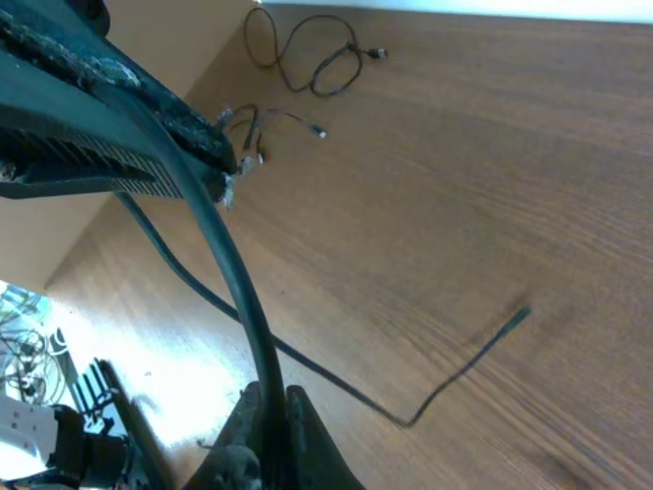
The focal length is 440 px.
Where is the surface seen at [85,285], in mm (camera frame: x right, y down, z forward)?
(-484, 81, 839)

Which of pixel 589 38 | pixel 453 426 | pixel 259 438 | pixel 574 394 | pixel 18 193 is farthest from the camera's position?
pixel 589 38

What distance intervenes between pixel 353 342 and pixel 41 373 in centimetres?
237.5

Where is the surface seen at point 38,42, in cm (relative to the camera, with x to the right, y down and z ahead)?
(-5.6, -3.9, 7.9)

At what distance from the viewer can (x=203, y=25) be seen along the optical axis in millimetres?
922

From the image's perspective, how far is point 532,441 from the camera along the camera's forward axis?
1.243 ft

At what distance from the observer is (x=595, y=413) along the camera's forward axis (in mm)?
368

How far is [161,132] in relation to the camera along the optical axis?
8.5cm

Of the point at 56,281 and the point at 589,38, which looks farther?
the point at 56,281

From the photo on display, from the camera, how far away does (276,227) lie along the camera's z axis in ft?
2.09

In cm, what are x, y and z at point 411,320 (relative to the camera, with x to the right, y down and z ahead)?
(8.8, 7.9, 47.6)

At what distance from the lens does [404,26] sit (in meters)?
0.69

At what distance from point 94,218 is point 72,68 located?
0.97 m

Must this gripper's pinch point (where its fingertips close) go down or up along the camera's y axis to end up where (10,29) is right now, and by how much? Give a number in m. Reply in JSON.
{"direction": "up", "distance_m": 0.076}

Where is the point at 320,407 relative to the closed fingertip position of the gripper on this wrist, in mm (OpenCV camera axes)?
(3, 142, 386)

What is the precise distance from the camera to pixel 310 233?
23.61 inches

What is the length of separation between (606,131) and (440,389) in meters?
0.30

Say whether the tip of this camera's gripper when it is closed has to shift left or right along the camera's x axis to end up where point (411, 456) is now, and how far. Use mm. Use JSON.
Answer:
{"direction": "right", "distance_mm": 88}

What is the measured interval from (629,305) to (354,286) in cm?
25.8

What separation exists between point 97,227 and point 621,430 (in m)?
0.93

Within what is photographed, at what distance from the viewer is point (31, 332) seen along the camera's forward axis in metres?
2.46

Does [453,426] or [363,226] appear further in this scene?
[363,226]

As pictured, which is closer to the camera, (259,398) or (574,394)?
(259,398)

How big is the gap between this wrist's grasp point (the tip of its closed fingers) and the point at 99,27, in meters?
0.13

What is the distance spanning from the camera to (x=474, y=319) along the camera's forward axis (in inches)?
17.55

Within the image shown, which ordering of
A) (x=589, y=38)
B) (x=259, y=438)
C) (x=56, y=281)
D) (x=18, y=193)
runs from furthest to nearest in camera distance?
(x=56, y=281) > (x=589, y=38) > (x=18, y=193) > (x=259, y=438)

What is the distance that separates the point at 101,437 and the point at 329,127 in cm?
52.7
